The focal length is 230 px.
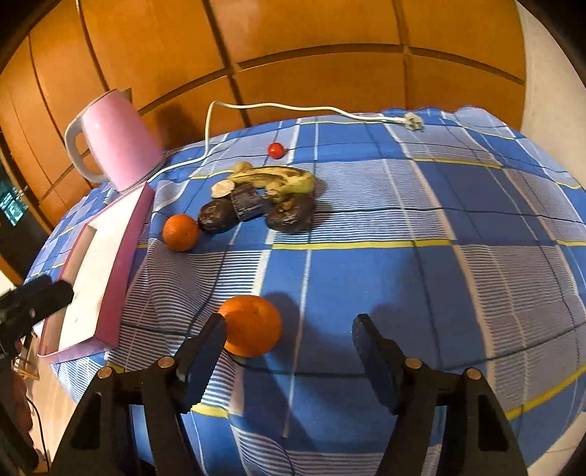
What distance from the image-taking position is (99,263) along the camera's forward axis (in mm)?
252

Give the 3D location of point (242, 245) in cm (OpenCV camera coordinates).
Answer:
(-4.9, 0.7, 21.6)

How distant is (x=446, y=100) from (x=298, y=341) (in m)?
0.583

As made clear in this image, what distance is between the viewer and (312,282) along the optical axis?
0.171m

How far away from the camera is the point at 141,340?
154 mm

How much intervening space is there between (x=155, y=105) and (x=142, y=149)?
18.8 centimetres

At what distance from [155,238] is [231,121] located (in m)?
0.399

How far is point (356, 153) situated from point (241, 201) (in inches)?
7.16

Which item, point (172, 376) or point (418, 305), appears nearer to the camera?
point (172, 376)

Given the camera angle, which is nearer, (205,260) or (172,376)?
(172,376)

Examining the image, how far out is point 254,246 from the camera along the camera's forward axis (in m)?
0.211

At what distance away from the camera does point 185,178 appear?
0.353m

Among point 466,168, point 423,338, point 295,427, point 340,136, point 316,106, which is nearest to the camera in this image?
point 295,427

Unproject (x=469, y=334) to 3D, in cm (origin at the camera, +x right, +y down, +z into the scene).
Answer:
(12.2, 6.3, 11.0)

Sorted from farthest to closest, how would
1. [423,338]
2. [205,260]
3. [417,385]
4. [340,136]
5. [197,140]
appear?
[197,140]
[340,136]
[205,260]
[423,338]
[417,385]

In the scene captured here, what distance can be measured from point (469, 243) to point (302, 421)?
19.8 cm

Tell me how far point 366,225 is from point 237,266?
0.124 metres

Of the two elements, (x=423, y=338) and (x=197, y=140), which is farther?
(x=197, y=140)

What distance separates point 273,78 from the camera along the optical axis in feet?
1.351

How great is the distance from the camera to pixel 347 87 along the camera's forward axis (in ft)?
1.338

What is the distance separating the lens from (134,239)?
0.810 ft

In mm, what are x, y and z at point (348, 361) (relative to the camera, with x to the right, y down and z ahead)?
(35, 75, 121)

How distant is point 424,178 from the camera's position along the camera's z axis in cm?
23.9
